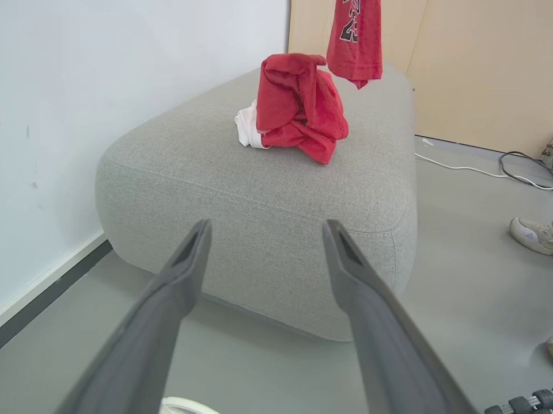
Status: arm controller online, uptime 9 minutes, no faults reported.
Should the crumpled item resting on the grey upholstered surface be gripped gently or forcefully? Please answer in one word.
Gently
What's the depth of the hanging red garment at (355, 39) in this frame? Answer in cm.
28.1 centimetres.
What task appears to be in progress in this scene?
Apparently picking up or sorting clothes.
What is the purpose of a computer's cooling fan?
A cooling fan moves air to carry heat away from the computer's components.
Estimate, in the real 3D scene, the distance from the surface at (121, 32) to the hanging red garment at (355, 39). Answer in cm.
54.1 centimetres.
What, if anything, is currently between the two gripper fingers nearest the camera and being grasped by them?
Nothing; they are empty.
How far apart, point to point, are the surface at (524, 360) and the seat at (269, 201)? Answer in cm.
62.1 centimetres.
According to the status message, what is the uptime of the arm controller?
9 minutes
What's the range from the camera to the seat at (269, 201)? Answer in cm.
39.5 centimetres.
